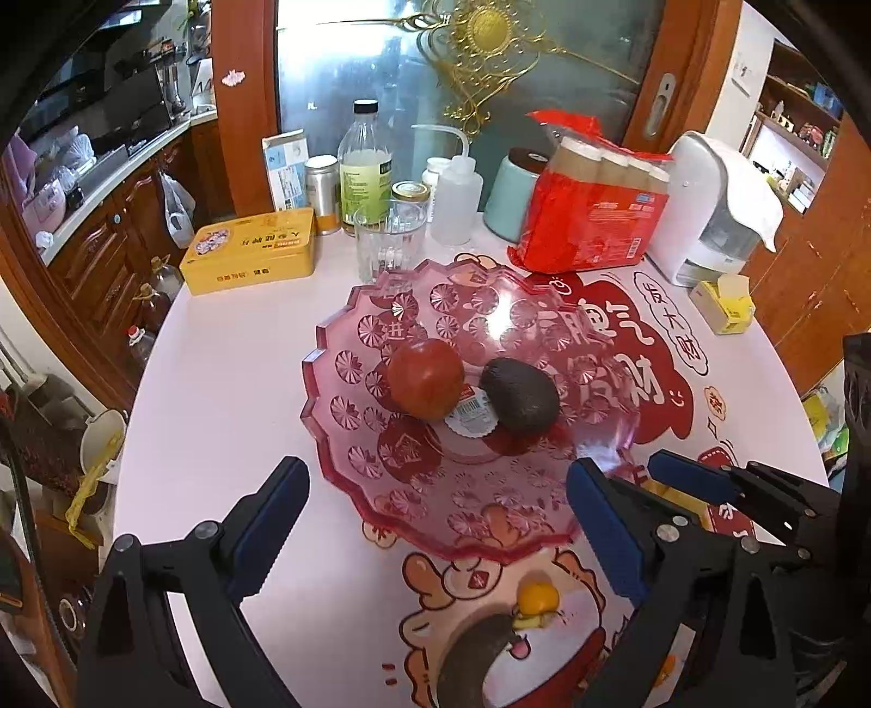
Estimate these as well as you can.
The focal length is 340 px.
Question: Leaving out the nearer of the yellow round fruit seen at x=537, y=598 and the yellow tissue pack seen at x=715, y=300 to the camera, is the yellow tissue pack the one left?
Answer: yes

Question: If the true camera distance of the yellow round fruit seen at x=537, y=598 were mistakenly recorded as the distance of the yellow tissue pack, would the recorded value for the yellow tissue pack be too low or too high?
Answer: too low

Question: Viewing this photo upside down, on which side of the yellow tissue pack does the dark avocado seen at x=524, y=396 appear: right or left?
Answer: right

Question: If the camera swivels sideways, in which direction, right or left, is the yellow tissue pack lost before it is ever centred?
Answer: left

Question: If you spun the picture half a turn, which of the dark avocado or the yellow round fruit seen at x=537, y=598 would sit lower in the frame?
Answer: the dark avocado

